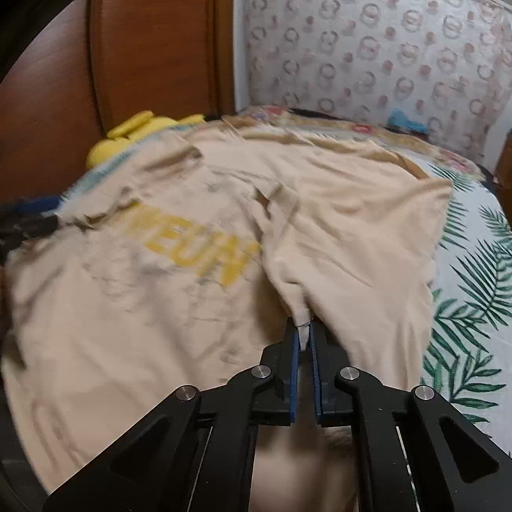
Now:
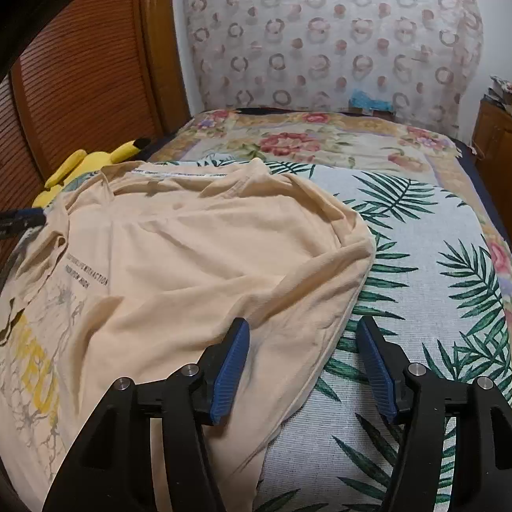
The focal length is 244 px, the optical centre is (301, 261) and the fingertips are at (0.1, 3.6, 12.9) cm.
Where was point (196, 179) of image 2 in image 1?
[326, 141]
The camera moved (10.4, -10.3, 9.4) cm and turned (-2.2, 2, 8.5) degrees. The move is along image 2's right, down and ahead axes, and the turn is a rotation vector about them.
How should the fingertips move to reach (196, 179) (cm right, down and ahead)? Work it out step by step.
Same point in image 1: (326, 141)
Lens distortion: too large to triangulate
Estimated depth ≈ 21.5 cm
Right of the camera ≈ -10.4 cm
Down from the camera ≈ -8.0 cm
Offset = (right, down, depth) − fingertips = (-10.4, -8.0, 21.5) − (0.1, 3.6, 12.9) = (-10.5, -11.6, 8.6) cm
Would closing now pinch that exact spot? no
